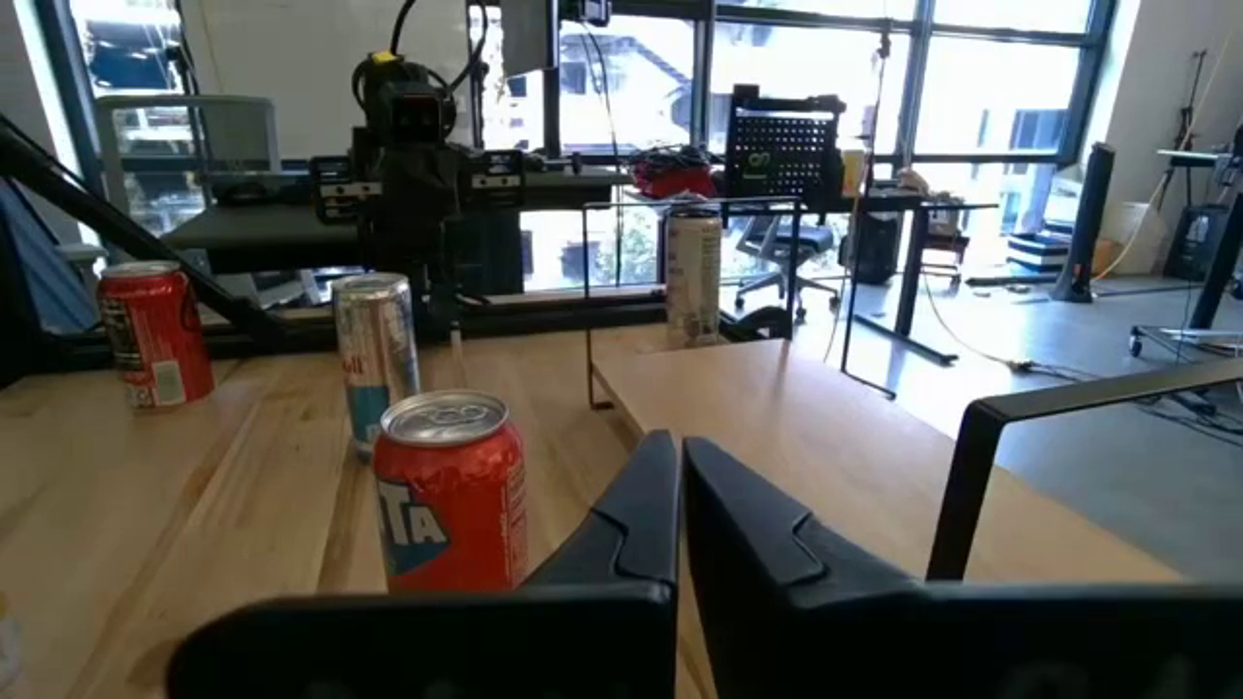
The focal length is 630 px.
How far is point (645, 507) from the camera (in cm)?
7.5
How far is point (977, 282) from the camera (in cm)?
434.4
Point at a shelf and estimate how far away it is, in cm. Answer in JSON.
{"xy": [816, 416], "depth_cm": 46.2}
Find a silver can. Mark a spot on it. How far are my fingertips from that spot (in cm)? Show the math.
Where the fingertips would meet: pixel (696, 462), depth ~ 10.9 cm
Silver can: pixel (690, 276), depth ~ 64.5 cm
Forward = object depth - fingertip depth = 64.5 - 10.9 = 53.6 cm
Right of the fingertips ~ 4.6 cm
Down from the fingertips ~ -9.8 cm
Total distance = sqrt(forward**2 + right**2 + down**2) = sqrt(53.6**2 + 4.6**2 + (-9.8)**2) = 54.7 cm
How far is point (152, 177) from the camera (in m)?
2.30
